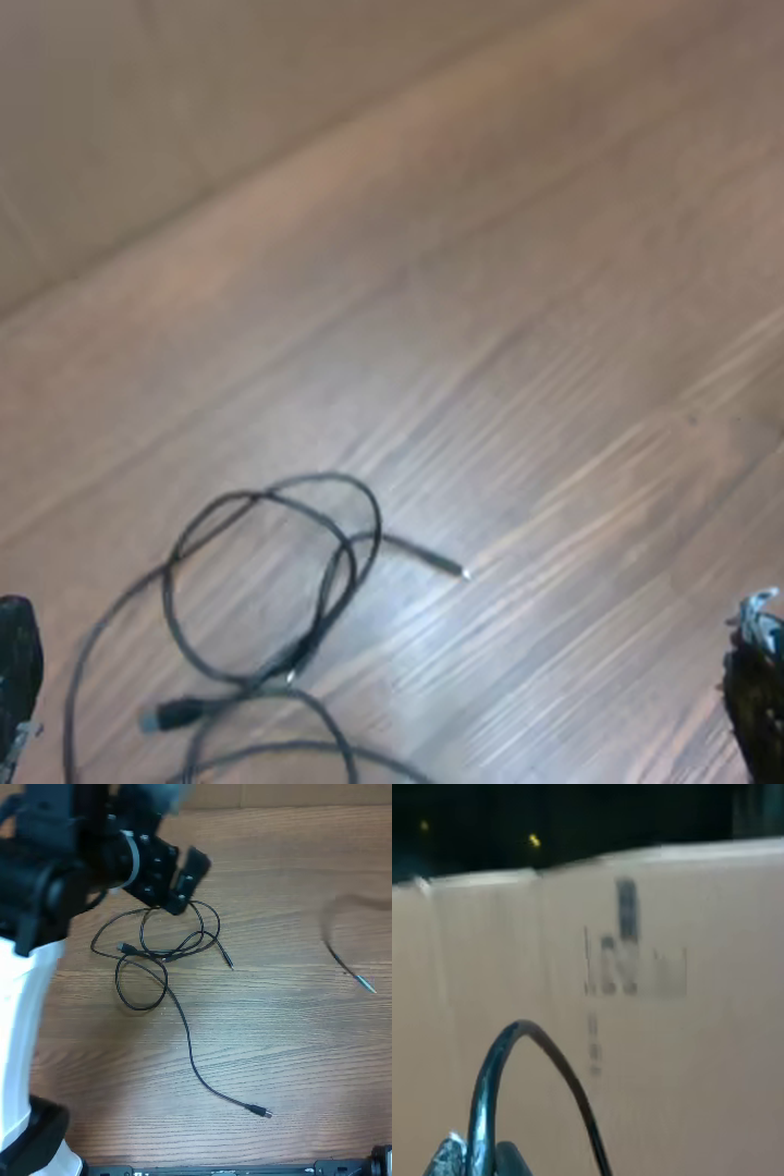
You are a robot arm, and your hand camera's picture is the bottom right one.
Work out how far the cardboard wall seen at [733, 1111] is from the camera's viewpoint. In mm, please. approx. 569 mm
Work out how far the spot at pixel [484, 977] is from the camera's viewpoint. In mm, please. approx. 592 mm
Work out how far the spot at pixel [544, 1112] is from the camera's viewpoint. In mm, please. approx. 615 mm
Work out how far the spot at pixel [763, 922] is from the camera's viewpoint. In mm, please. approx. 522 mm
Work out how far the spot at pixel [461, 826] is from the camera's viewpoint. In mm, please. approx. 2165 mm
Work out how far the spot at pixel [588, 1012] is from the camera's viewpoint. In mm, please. approx. 576 mm
